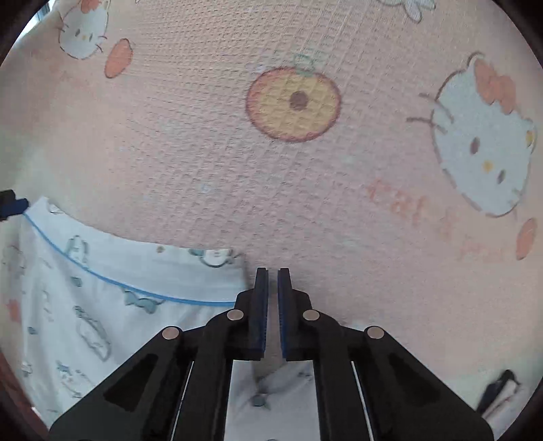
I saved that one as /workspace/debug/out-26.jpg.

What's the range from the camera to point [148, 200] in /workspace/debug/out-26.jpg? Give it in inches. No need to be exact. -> 6 inches.
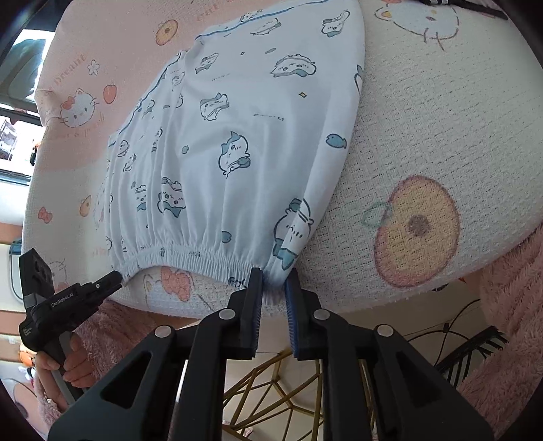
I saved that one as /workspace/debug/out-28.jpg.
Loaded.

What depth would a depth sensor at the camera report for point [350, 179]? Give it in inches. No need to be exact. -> 5 inches.
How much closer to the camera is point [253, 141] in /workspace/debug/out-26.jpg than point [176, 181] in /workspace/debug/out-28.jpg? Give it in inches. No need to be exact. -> 2 inches.
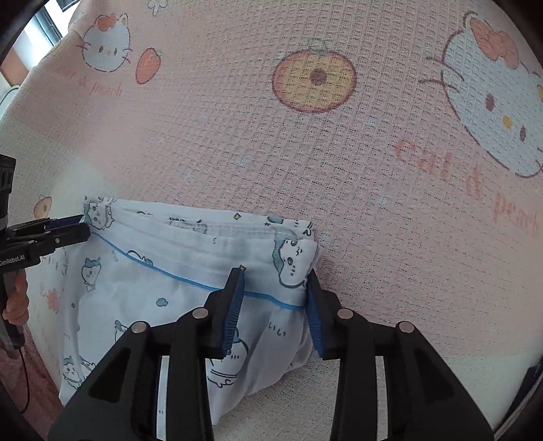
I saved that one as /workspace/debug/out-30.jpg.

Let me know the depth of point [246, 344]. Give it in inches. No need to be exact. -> 4 inches.
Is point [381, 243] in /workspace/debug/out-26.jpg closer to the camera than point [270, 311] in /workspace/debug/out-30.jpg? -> Nope.
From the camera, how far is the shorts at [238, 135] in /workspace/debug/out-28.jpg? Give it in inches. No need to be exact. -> 7 inches.
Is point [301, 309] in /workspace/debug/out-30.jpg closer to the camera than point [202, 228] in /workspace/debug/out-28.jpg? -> Yep.
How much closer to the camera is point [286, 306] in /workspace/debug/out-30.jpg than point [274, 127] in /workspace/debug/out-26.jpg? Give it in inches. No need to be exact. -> 1 inch.
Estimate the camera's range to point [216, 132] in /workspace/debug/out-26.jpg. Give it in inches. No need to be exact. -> 5 inches.
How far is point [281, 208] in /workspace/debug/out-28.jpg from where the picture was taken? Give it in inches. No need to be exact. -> 6 inches.
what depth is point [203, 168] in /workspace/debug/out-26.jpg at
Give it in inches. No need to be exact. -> 6 inches.
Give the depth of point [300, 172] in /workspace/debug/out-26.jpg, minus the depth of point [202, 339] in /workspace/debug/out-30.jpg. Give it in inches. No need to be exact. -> 3 inches.
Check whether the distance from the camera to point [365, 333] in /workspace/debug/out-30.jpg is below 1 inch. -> Nope.
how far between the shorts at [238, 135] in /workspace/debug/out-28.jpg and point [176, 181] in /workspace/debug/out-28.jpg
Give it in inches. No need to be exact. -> 3 inches.
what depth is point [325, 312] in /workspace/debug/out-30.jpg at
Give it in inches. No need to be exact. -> 3 inches.
